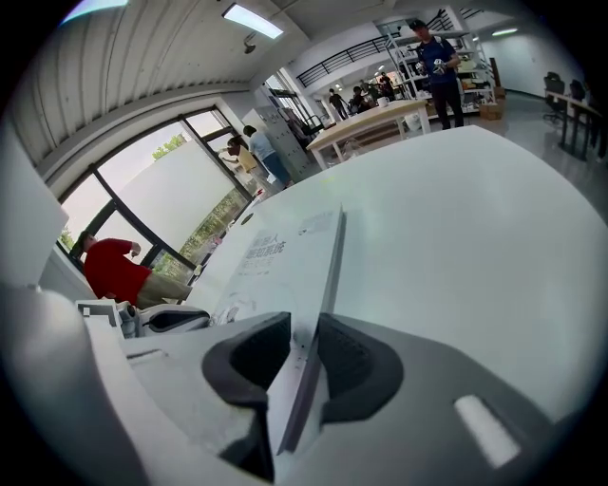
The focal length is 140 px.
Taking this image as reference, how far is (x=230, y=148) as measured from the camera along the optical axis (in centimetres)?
211.0

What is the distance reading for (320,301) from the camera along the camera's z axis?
0.117 meters

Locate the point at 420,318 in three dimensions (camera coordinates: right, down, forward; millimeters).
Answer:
(79, 52, 77)

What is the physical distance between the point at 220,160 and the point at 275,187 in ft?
3.803

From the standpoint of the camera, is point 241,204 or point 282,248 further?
point 241,204

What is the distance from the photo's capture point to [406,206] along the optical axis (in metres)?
0.146

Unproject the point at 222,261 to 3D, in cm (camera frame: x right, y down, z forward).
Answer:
(-21.8, 4.8, 34.3)

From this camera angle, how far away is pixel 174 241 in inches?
62.32

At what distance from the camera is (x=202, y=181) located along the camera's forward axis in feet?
6.537

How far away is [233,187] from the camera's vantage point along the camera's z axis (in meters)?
2.482

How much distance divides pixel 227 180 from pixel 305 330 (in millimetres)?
2991

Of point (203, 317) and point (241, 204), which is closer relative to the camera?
point (203, 317)

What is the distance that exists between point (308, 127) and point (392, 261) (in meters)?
5.137

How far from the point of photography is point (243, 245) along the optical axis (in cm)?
33.1

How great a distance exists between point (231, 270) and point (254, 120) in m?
3.343

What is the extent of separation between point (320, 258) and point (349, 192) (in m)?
0.148

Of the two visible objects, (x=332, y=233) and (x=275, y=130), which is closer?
(x=332, y=233)

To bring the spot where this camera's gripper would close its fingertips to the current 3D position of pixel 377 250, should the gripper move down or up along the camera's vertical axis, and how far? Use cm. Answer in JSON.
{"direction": "up", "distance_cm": 4.6}

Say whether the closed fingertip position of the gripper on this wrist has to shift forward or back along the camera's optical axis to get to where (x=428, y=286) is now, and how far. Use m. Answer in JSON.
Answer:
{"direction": "back", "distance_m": 0.020}

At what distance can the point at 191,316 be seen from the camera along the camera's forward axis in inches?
6.98

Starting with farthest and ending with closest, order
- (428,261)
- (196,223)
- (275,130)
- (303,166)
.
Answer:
(303,166) → (275,130) → (196,223) → (428,261)

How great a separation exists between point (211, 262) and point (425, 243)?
0.506 meters

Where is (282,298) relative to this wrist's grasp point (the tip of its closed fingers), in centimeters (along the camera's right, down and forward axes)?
(-1.6, 0.1, 2.5)

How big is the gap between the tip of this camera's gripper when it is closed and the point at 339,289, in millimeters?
43

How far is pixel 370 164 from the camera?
25.8cm

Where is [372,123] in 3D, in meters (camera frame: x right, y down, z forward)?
(0.502, -0.900, 0.836)

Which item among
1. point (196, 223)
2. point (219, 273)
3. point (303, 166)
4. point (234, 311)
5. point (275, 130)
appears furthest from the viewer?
point (303, 166)
